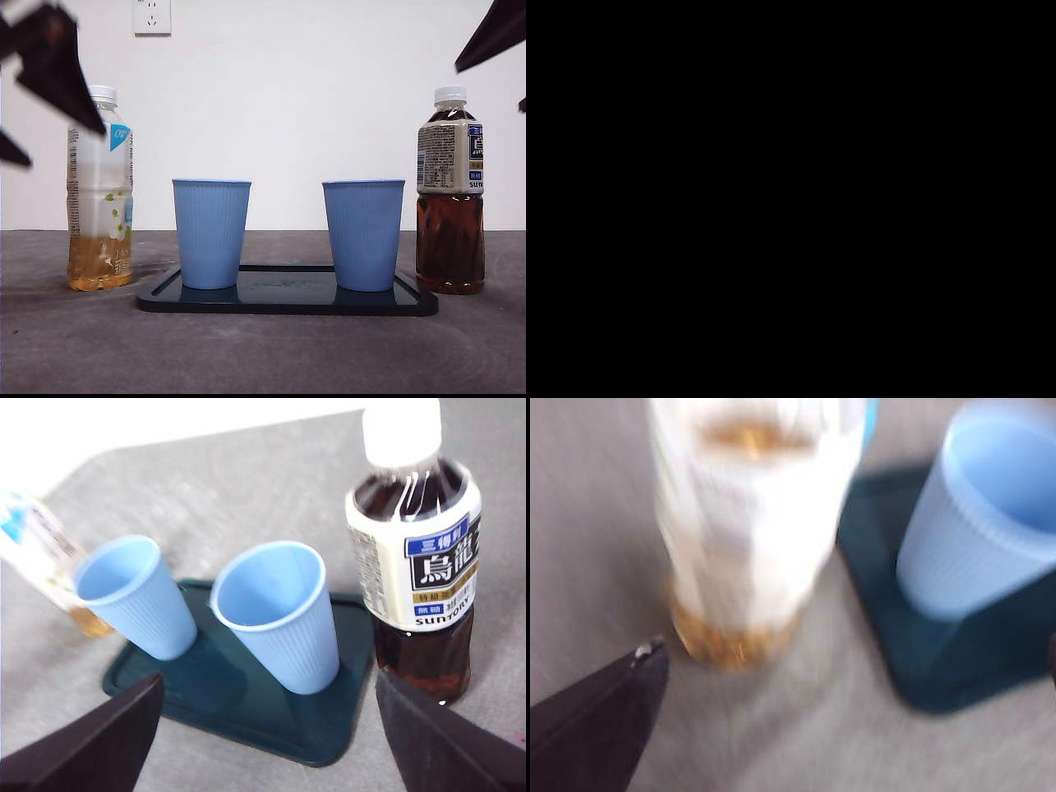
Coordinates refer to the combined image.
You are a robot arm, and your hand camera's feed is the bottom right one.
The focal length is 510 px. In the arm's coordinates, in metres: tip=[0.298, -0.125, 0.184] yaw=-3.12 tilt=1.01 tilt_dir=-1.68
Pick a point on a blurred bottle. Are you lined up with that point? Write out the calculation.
Blurred bottle: at (757, 484)
Spot straight below the gripper: (800, 779)
Gap right in the image ≈ -0.030 m
Gap up in the image ≈ 0.038 m
Image right, in the arm's axes = (cos(yaw), sin(yaw)) = (cos(-3.12), sin(-3.12)) = (-1.000, -0.022)
Image up, in the arm's axes = (-sin(yaw), cos(yaw)) = (0.022, -1.000)
Move = gap right · image right + gap up · image up = -0.030 · (-1.000, -0.022) + 0.038 · (0.022, -1.000) = (0.031, -0.037) m
Target = tip + move = (0.298, -0.125) + (0.031, -0.037) = (0.329, -0.162) m
Distance to move = √(0.031² + (-0.037)²) = 0.048 m
Lined up (within 0.02 m)? 0.048 ≥ 0.02, so no
